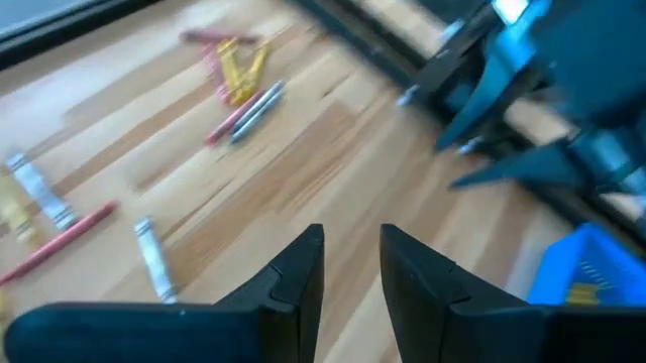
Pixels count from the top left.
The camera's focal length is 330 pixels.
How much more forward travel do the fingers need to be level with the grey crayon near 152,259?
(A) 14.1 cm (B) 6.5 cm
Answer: A
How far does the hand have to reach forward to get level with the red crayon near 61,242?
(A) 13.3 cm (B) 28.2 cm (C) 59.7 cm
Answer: A
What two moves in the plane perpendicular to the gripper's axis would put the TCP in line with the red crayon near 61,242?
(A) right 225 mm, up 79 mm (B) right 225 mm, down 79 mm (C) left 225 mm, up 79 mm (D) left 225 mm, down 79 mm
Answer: D
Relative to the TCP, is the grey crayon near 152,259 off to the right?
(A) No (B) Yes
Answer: A
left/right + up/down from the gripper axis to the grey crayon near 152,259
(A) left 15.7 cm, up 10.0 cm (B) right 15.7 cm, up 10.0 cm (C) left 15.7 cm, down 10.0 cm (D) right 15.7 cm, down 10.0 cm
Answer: C
